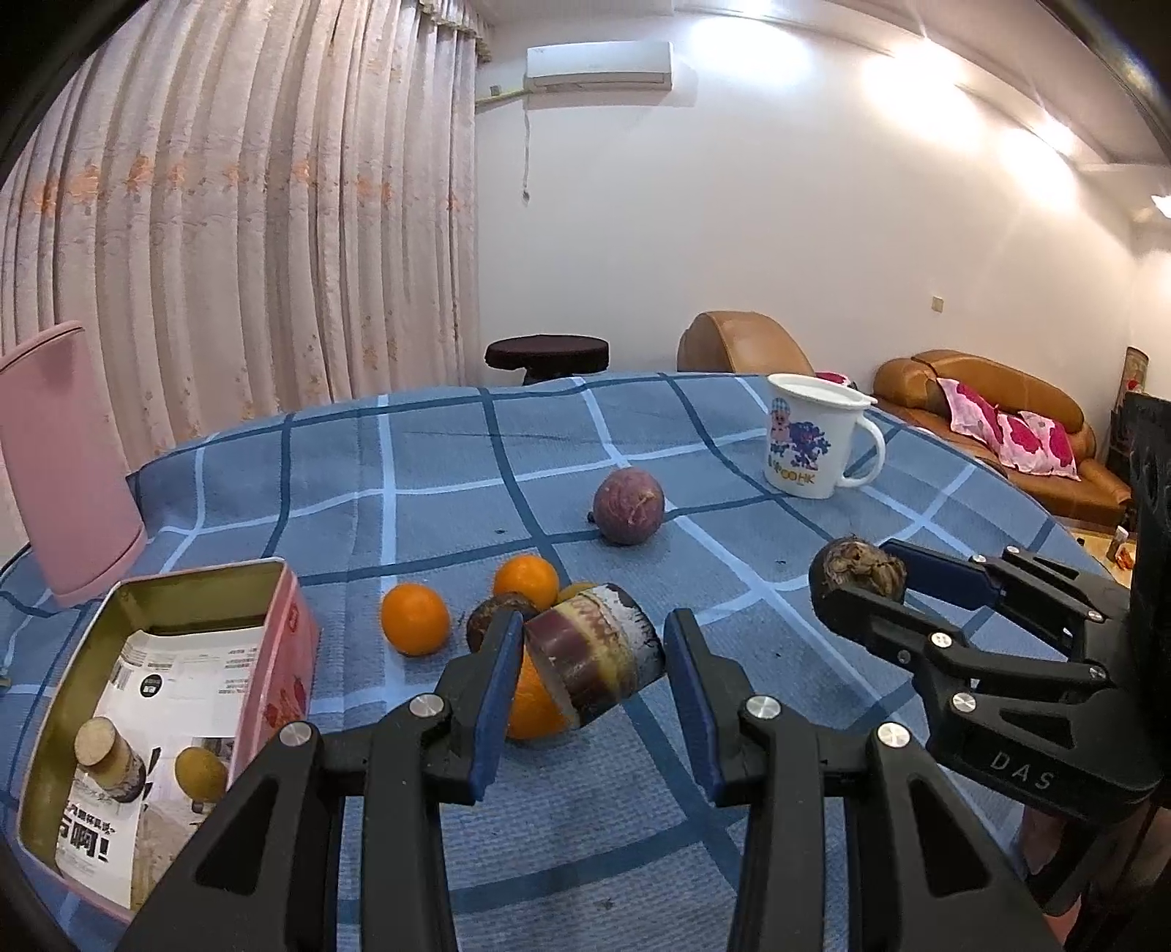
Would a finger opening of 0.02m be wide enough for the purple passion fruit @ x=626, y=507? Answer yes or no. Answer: No
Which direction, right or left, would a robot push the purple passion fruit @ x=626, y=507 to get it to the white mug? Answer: Right
